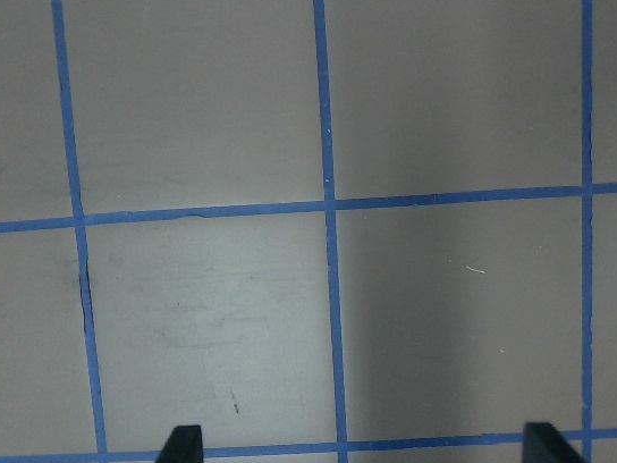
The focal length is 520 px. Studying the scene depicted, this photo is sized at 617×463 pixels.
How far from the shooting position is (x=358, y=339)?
1.662 ft

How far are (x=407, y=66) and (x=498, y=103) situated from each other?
0.297 ft

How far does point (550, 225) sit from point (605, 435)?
0.216 m

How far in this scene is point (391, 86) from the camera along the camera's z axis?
0.486 meters

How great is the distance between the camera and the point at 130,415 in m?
0.522

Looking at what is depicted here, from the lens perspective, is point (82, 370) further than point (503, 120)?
Yes

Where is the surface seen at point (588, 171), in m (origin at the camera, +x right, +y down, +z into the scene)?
(0.261, -0.056, 0.484)

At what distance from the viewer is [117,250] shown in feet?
1.672

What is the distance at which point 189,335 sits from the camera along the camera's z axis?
51.3cm

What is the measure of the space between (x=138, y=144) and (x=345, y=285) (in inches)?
9.31

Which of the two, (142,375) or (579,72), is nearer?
(579,72)

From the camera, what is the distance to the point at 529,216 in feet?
1.607

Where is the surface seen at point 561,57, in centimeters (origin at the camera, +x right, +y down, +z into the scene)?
(23.2, -15.9, 47.7)

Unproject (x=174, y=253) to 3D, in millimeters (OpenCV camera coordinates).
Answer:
(-129, 21, 508)

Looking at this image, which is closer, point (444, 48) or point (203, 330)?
point (444, 48)

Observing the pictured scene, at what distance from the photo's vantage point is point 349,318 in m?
0.505

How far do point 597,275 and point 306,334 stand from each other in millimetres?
283

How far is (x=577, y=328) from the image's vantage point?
1.627 ft

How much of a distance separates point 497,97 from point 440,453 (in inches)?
13.69

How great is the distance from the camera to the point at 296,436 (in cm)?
51.7

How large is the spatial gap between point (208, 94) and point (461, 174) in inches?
9.74
